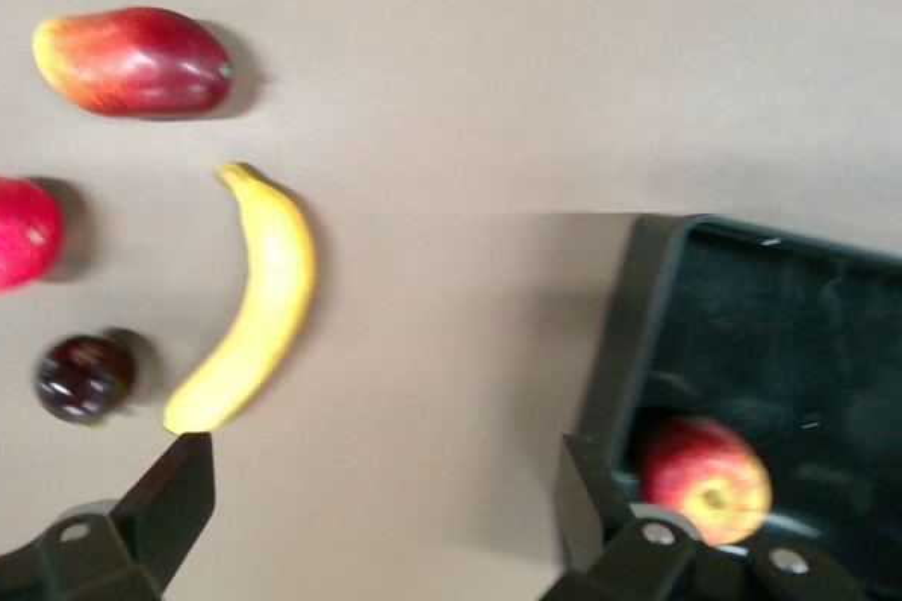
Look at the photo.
Query: To widen the gap between the dark fruit at x=82, y=379 and the banana, which way in the picture should the dark fruit at x=82, y=379 be slid, right or left?
Result: Left
Query: Would a gripper moving from the dark fruit at x=82, y=379 to the banana need to go leftward in the frame?
Result: No
